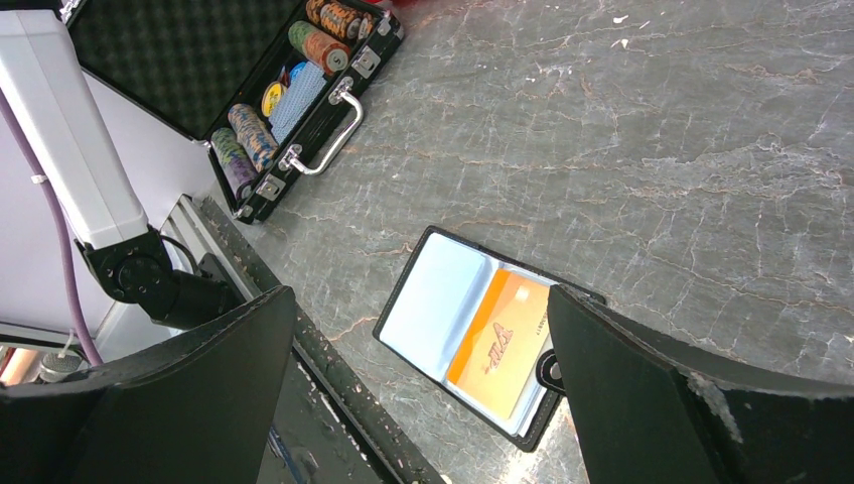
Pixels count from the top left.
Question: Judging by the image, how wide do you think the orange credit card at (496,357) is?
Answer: 0.051m

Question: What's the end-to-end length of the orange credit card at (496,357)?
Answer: 0.084m

